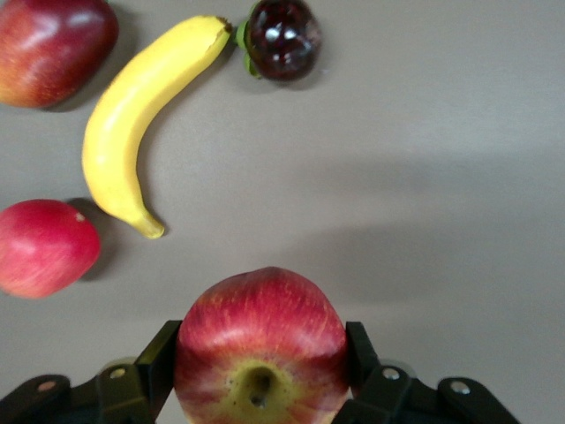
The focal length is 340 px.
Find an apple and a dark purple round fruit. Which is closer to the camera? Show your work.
Apple: pixel (261, 357), depth ~ 12.3 cm
Dark purple round fruit: pixel (283, 34), depth ~ 24.0 cm
Comparison: 12.3 < 24.0
Closer to the camera: apple
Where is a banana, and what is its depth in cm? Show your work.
Location: (163, 68)
Endpoints: (112, 215), (177, 25)
Span in the image = sqrt((177 - 112)**2 + (215 - 25)**2) = 201 px
Physical span ~ 16.1 cm
Distance from the camera = focal length * physical span / span in the image = 340 * 16.1 / 201 = 27.2 cm
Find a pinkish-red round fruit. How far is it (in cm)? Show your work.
Location: (49, 245)
Endpoints: (50, 200), (50, 294)
Span in the image = 294 - 200 = 94 px
Physical span ~ 7.5 cm
Distance from the camera = focal length * physical span / span in the image = 340 * 7.5 / 94 = 27.1 cm
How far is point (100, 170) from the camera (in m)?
0.272
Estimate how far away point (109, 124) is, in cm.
26.4
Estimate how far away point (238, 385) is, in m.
0.125
